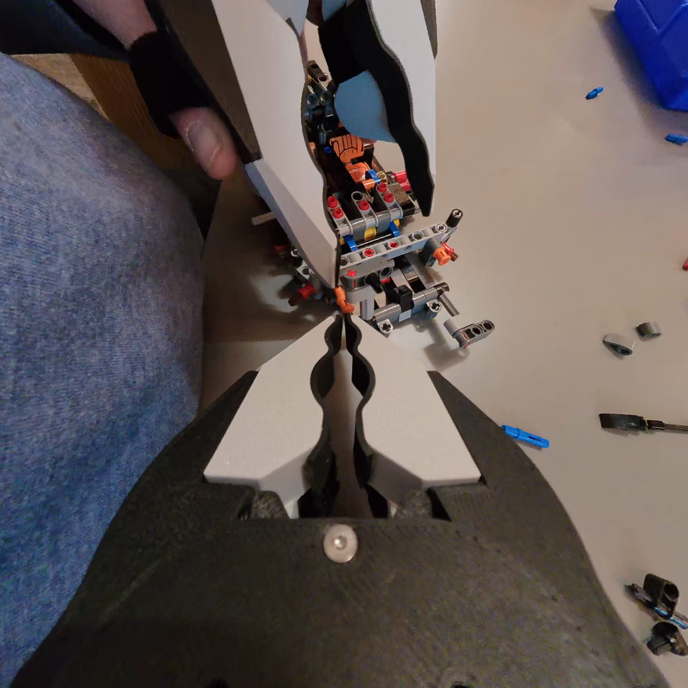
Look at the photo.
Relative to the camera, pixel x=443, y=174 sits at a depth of 9 inches.
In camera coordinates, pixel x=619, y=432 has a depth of 6 inches.
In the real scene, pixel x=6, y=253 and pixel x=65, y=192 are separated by 1 inch, point to point.
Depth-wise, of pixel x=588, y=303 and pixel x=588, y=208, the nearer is pixel x=588, y=303.
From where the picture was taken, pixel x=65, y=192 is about 3 inches away.
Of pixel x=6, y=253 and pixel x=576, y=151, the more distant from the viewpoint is pixel x=576, y=151.
